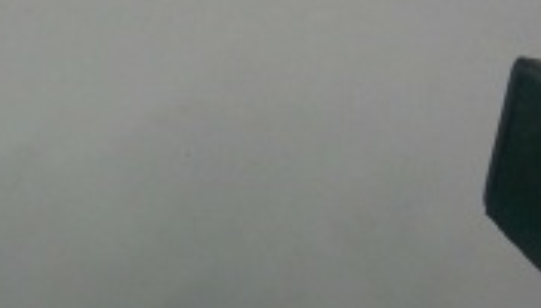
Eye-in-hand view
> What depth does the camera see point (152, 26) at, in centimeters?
18.1
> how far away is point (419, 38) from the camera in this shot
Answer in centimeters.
18.4
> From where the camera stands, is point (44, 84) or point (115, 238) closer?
point (115, 238)
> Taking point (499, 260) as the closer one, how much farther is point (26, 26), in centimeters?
3.1
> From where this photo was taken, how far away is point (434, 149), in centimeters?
16.3
